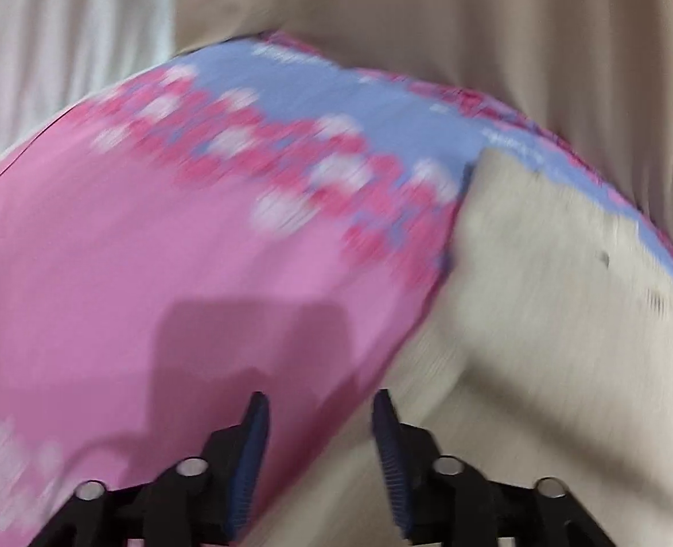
Of the two, pixel (x=473, y=117) and pixel (x=34, y=198), the one nearest the camera is pixel (x=34, y=198).
The camera is separated from pixel (x=360, y=456) by 12 centimeters.
Pixel (x=176, y=424) sits 13 centimeters from the camera.
The distance from the camera to pixel (x=45, y=495) is 9 centimeters.
The distance from the camera to pixel (x=442, y=497) is 7 centimeters.
